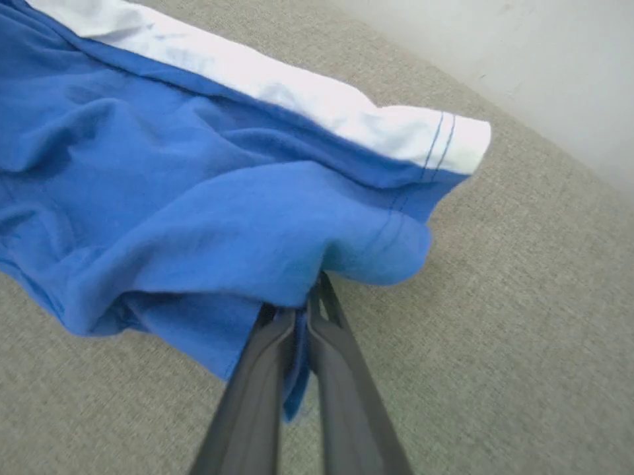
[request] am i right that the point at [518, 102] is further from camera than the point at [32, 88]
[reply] Yes
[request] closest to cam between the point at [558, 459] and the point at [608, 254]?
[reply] The point at [558, 459]
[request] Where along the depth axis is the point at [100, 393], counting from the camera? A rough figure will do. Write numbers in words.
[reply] One hundred thirty-eight millimetres
